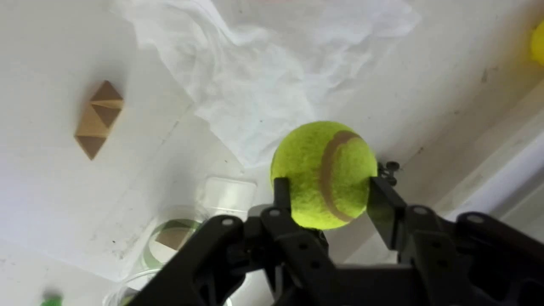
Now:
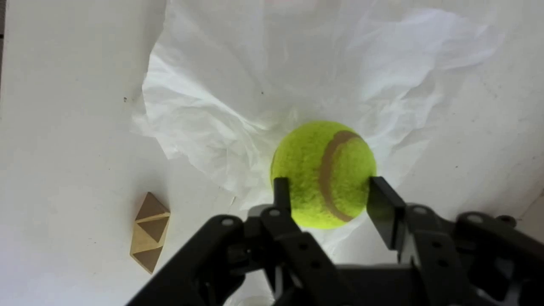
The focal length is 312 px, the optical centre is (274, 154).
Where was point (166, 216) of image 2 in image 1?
[119, 107]
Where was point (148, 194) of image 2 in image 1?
[106, 82]
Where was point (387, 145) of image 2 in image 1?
[325, 87]
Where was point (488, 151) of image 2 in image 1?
[392, 110]
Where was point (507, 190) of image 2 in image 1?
[398, 144]
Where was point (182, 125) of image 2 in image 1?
[161, 20]
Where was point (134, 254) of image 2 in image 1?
[78, 136]
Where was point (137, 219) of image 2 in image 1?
[90, 101]
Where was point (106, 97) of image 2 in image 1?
out of view
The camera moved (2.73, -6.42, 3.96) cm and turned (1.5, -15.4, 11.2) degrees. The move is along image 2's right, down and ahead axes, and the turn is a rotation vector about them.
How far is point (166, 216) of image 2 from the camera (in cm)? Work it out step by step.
Same point in image 1: (119, 107)
Lens distortion: small
Without the rotation = (119, 107) rotated by (-1.5, 15.4, -11.2) degrees = (208, 140)
Parallax in y = 140 − 216 = -76 px
Pixels from centre = 140 − 154 = -14 px
Depth = (focal length × move down − pixels from centre × move ahead) / parallax = (312 × (-6.42) − (-14) × 3.96) / (-76) = (-2003.04 − (-55.44)) / (-76) = -1947.6 / (-76) = 25.6 cm
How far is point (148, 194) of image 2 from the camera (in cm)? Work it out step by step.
Same point in image 1: (106, 82)
Lens distortion: small
Without the rotation = (106, 82) rotated by (-1.5, 15.4, -11.2) degrees = (194, 120)
Parallax in y = 120 − 194 = -74 px
Pixels from centre = 120 − 154 = -34 px
Depth = (focal length × move down − pixels from centre × move ahead) / parallax = (312 × (-6.42) − (-34) × 3.96) / (-74) = (-2003.04 − (-134.64)) / (-74) = -1868.4 / (-74) = 25.2 cm
